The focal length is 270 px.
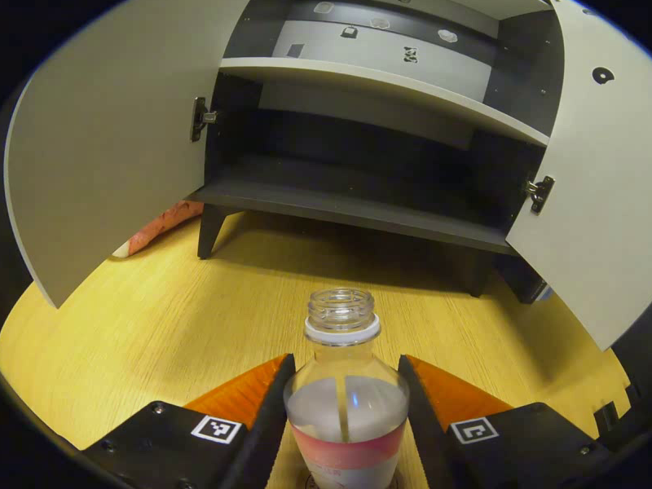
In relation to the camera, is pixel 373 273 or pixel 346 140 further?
pixel 346 140

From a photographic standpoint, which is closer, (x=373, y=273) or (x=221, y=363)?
(x=221, y=363)

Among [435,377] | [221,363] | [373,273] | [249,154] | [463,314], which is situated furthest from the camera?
[249,154]

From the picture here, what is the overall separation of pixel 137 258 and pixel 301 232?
301 millimetres

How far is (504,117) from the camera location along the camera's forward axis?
23.8 centimetres

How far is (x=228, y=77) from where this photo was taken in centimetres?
26.4

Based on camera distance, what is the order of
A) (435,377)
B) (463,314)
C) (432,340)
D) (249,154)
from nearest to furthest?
(435,377)
(432,340)
(463,314)
(249,154)

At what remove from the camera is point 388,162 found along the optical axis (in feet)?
1.70

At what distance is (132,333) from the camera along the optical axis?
0.761 ft

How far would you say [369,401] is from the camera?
0.297ft

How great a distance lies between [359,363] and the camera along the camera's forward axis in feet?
0.34

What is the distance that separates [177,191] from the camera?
0.24 metres

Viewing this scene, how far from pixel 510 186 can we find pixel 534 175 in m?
0.06

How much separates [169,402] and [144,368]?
0.175 feet

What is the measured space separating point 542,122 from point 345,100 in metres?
0.37

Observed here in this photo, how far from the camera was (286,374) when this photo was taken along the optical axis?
4.99 inches

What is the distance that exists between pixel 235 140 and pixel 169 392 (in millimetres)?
425

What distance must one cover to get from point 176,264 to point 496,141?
23.63 inches

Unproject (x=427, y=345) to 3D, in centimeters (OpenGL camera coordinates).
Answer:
(12.1, -14.0, -27.6)

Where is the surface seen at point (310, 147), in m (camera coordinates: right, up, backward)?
(-0.034, 0.229, -0.511)

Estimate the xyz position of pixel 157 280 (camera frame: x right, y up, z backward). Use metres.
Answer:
(-0.244, -0.056, -0.317)

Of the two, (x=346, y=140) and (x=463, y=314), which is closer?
(x=463, y=314)

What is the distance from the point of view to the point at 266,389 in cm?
10.4
